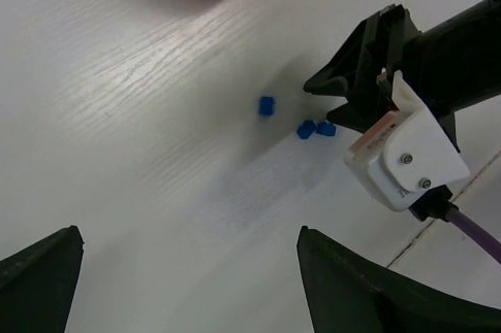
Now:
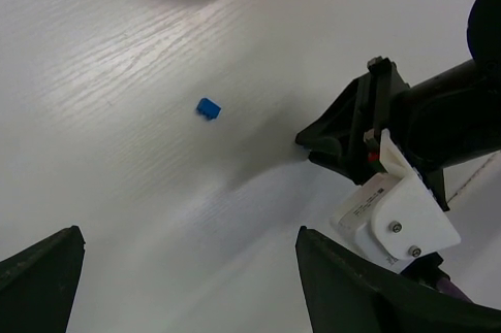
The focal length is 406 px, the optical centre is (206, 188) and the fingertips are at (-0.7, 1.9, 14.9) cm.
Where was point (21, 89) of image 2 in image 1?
[22, 104]
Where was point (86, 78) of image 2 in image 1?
[84, 92]
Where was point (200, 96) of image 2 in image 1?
[195, 103]
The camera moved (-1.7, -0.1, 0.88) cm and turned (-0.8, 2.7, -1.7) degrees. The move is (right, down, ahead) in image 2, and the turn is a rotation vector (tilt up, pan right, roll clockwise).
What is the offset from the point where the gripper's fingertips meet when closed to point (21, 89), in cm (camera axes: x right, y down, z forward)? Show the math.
Same point in image 1: (22, 104)
Lens distortion: small
Without the rotation = (22, 104) rotated by (0.8, -2.7, 1.7) degrees = (1, 90)
Disparity in x = 1 − 21 = -20 px
Pixels from centre = 1 − 206 = -205 px
Depth = (focal length × move right − pixels from centre × move ahead) ÷ disparity = (406 × (-1.7) − (-205) × 0.88) ÷ (-20) = (-690.2 − (-180.4)) ÷ (-20) = -509.8 ÷ (-20) = 25.5 cm
Right of the camera = (x − centre x) × depth ÷ focal length = (21 − 206) × 25.5 ÷ 406 = -11.6 cm
Down from the camera = (y − centre y) × depth ÷ focal length = (89 − 188) × 25.5 ÷ 406 = -6.2 cm
From the fingertips = (right, down, depth) − fingertips = (-11.6, -6.2, 25.5) − (-0.7, 1.9, 14.9) = (-10.9, -8.1, 10.6) cm
Would closing now pinch that exact spot? no
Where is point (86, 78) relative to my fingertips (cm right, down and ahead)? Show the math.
Same point in image 1: (84, 92)
Lens distortion: small
Without the rotation = (84, 92) rotated by (0.8, -2.7, 1.7) degrees = (65, 81)
Disparity in x = 65 − 86 = -21 px
Pixels from centre = 65 − 206 = -141 px
Depth = (focal length × move right − pixels from centre × move ahead) ÷ disparity = (406 × (-1.7) − (-141) × 0.88) ÷ (-21) = (-690.2 − (-124.08)) ÷ (-21) = -566.12 ÷ (-21) = 27.0 cm
Right of the camera = (x − centre x) × depth ÷ focal length = (86 − 206) × 27.0 ÷ 406 = -8.0 cm
Down from the camera = (y − centre y) × depth ÷ focal length = (78 − 188) × 27.0 ÷ 406 = -7.3 cm
From the fingertips = (right, down, depth) − fingertips = (-8.0, -7.3, 27.0) − (-0.7, 1.9, 14.9) = (-7.3, -9.2, 12.1) cm
Would closing now pinch that exact spot? no
